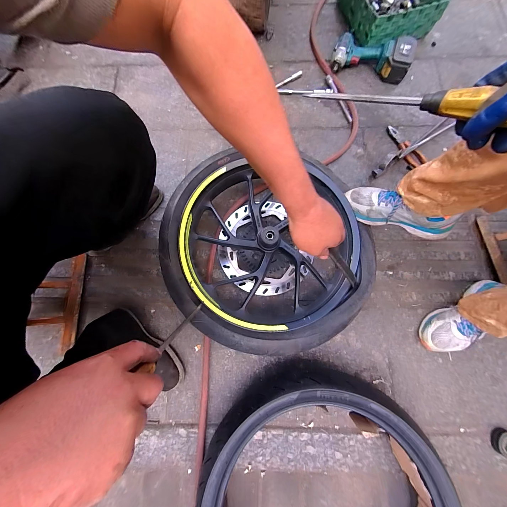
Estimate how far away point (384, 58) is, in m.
0.723
